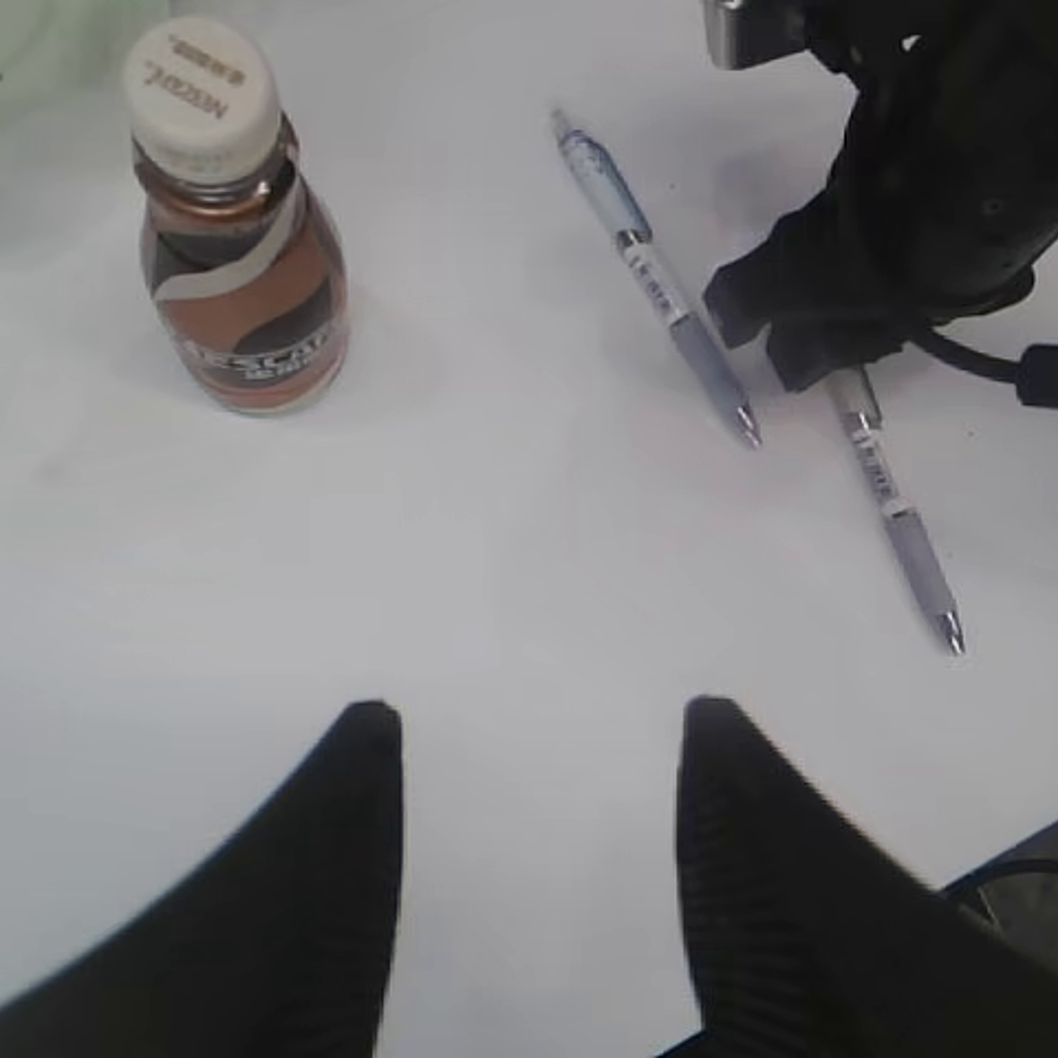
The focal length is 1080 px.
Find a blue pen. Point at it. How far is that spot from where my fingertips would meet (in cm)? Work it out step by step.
Where the fingertips would meet: at (544, 778), depth ~ 12.0 cm
Blue pen: at (602, 186), depth ~ 41.5 cm
Ahead = object depth - fingertip depth = 41.5 - 12.0 = 29.5 cm
Right of the fingertips ~ 2.8 cm
Down from the fingertips ~ -14.9 cm
Distance = sqrt(ahead**2 + right**2 + down**2) = sqrt(29.5**2 + 2.8**2 + (-14.9)**2) = 33.2 cm
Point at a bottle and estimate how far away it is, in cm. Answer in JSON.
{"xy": [241, 252], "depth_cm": 27.7}
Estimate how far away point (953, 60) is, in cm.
24.8
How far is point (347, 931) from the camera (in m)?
0.090
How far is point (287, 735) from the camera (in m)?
0.364
